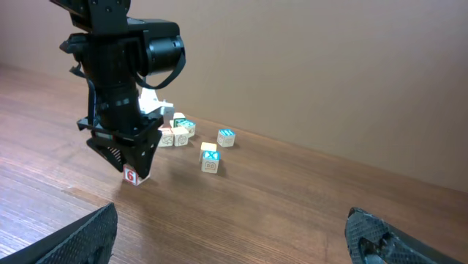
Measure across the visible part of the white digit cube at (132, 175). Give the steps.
True span ≈ 3.4 cm
Edges: (124, 171), (144, 181)
Apparent span = √((144 - 124)² + (181 - 171)²) = 22 px
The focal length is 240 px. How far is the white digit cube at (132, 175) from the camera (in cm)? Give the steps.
Depth = focal length × true span / apparent span = 240 × 3.4 / 22 = 37.1 cm
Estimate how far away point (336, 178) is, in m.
0.509
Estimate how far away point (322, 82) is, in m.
0.561
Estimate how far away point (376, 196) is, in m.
0.471
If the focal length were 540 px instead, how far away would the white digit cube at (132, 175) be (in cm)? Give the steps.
Depth = focal length × true span / apparent span = 540 × 3.4 / 22 = 83.5 cm
